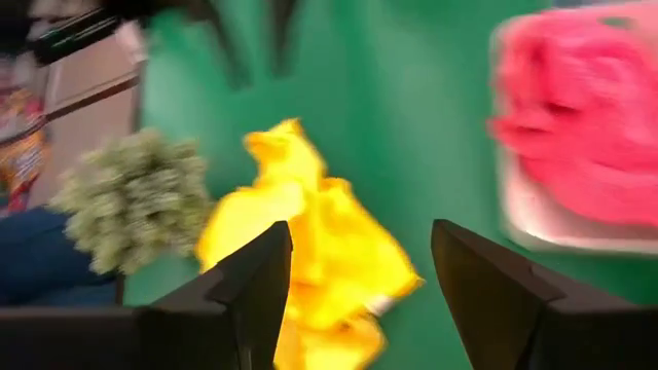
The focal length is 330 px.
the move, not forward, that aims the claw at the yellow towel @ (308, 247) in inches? left: 1.1 inches, down: 4.5 inches
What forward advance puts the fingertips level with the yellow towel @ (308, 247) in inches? 7.2 inches
